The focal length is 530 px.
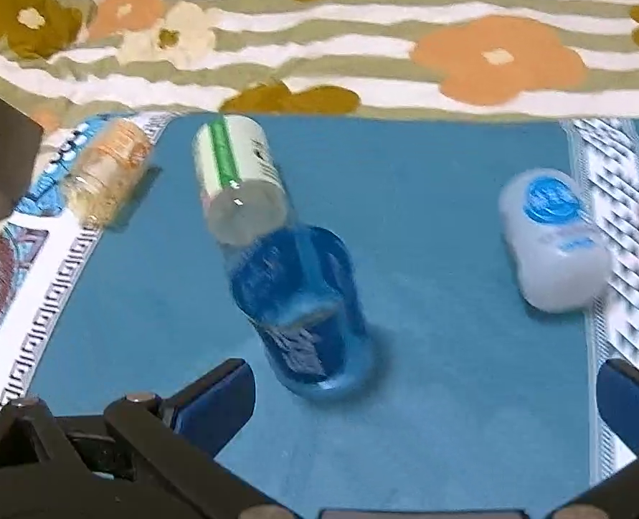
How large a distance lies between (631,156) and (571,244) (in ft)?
0.581

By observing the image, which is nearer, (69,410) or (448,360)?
(448,360)

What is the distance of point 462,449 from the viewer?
281mm

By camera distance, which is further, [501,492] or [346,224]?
[346,224]

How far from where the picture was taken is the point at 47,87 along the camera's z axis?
3.390 feet

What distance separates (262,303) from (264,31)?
2.795ft

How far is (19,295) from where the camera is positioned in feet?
1.376

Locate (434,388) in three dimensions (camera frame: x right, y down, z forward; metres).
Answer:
(0.067, 0.077, 0.308)

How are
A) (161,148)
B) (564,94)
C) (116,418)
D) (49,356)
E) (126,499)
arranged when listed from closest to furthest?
(126,499)
(116,418)
(49,356)
(161,148)
(564,94)

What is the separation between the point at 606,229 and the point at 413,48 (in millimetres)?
614

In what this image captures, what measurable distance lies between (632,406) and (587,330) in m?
0.227

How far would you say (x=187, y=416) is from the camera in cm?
10.4

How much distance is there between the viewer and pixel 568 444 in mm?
268

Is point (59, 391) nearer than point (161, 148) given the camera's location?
Yes

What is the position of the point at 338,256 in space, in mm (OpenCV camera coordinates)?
(10, -2, 289)

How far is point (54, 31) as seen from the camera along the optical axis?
1166 millimetres

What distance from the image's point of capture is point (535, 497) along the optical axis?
9.99 inches

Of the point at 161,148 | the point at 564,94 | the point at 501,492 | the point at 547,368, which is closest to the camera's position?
the point at 501,492

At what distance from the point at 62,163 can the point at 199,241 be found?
22.8cm

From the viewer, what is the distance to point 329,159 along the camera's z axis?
1.472ft

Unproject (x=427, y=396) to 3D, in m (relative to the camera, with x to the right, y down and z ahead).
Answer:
(0.062, 0.082, 0.306)

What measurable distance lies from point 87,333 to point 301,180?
0.696ft

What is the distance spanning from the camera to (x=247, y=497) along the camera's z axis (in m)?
0.066
